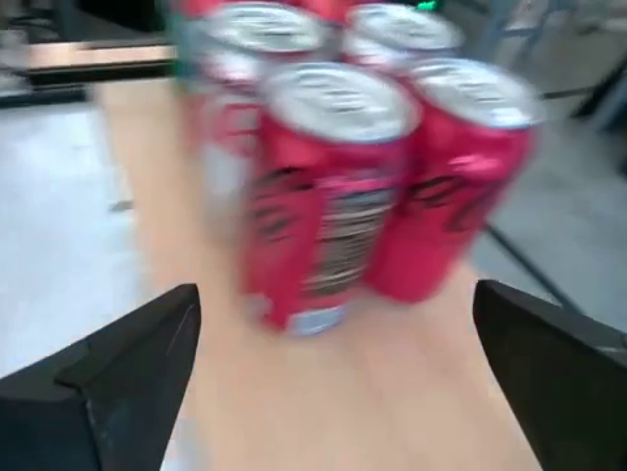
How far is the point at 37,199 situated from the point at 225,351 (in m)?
0.356

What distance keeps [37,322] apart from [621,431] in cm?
40.4

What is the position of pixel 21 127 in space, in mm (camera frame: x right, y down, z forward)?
(-369, -136, 517)

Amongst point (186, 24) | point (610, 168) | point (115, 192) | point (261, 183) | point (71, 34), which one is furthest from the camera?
point (610, 168)

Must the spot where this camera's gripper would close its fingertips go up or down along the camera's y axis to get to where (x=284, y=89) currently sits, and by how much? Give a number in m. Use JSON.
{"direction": "up", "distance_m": 0.073}

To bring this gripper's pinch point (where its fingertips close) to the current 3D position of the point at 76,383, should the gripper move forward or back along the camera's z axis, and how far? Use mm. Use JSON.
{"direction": "back", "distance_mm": 52}

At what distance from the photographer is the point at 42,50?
637 millimetres

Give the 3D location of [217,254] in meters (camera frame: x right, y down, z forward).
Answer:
(-0.057, 0.011, 0.250)

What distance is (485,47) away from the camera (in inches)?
115.58

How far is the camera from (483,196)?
19.1cm

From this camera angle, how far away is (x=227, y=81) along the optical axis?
17.9 cm

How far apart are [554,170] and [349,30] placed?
239.8 cm

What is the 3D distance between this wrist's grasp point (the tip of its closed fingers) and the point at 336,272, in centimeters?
7.7

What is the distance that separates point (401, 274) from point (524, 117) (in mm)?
96

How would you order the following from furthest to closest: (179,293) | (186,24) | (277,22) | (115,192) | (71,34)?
(71,34)
(115,192)
(186,24)
(277,22)
(179,293)

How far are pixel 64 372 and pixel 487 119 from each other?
6.54 inches

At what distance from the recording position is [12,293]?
14.35 inches

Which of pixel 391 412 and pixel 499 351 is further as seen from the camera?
pixel 391 412

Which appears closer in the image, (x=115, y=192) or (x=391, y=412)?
(x=391, y=412)

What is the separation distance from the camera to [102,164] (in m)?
0.498

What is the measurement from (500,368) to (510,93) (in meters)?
0.136

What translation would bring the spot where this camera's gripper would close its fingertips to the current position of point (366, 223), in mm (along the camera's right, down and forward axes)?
(14, -23, 60)

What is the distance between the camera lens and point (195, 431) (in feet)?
0.605

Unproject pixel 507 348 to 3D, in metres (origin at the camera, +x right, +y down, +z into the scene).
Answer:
(0.042, 0.025, 0.094)

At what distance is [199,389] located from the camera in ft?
0.641

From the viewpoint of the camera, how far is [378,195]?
162 mm

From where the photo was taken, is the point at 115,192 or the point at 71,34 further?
the point at 71,34
